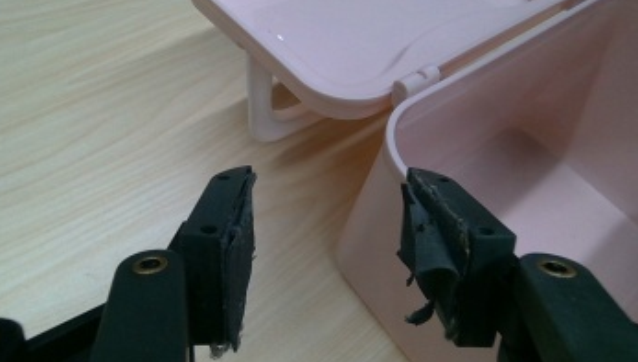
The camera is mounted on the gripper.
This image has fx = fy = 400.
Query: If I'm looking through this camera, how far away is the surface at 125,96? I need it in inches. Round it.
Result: Roughly 12 in.
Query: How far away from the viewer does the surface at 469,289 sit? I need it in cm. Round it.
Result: Approximately 8 cm.
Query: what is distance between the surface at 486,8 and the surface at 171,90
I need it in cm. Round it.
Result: Just about 23 cm.
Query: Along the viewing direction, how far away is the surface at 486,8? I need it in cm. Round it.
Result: 25 cm.
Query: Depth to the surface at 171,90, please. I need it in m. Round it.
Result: The surface at 171,90 sits about 0.30 m away.
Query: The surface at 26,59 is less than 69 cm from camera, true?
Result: Yep
